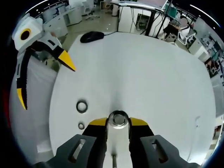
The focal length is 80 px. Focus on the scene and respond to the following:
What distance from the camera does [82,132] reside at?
156mm

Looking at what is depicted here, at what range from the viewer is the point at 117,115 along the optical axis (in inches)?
4.70

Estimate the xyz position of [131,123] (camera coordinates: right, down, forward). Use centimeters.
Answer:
(2.5, 5.0, 8.5)

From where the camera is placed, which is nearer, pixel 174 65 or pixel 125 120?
pixel 125 120

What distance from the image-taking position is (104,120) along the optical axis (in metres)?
0.09

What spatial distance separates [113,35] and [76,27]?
2716 millimetres

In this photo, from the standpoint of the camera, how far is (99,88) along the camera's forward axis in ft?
0.67

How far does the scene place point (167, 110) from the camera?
17.1 centimetres

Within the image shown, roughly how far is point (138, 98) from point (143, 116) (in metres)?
0.05

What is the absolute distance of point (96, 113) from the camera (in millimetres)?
177

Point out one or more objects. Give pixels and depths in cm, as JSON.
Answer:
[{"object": "large washer", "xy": [119, 119], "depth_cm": 11.6}]

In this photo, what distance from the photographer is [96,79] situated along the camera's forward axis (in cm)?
21.6

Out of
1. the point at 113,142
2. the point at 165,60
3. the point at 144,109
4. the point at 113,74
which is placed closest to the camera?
the point at 113,142

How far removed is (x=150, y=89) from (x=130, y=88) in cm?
6.1

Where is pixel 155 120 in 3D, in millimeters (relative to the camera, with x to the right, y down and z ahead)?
(120, 101, 163)

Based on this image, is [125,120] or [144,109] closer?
[125,120]

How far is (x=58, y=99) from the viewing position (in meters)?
0.19

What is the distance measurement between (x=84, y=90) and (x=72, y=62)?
0.09 metres
